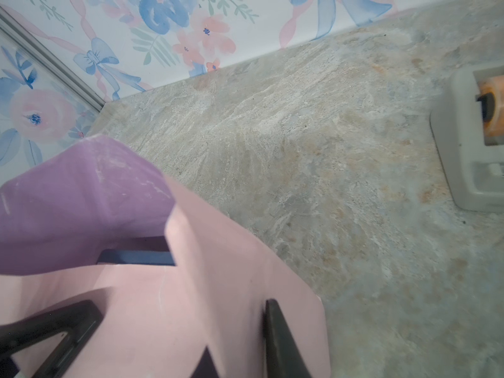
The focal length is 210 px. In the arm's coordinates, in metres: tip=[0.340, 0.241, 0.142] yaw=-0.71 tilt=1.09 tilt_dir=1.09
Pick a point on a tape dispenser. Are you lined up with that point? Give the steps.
Tape dispenser: pixel (490, 141)
Going straight down, the gripper lands at: (303, 324)
Offset right in the picture ≈ 0.175 m
Offset up in the picture ≈ 0.117 m
Picture right, in the arm's axes = (cos(yaw), sin(yaw)) = (cos(-0.71), sin(-0.71)) = (0.758, -0.652)
Picture up, in the arm's axes = (-sin(yaw), cos(yaw)) = (0.652, 0.758)
Move = offset right × picture right + offset up × picture up = 0.175 × (0.758, -0.652) + 0.117 × (0.652, 0.758) = (0.209, -0.025) m
New position = tip + move = (0.340, 0.241) + (0.209, -0.025) = (0.549, 0.216) m
Distance to move = √(0.209² + (-0.025)²) = 0.210 m
Lined up (within 0.02 m)? 0.210 ≥ 0.02, so no
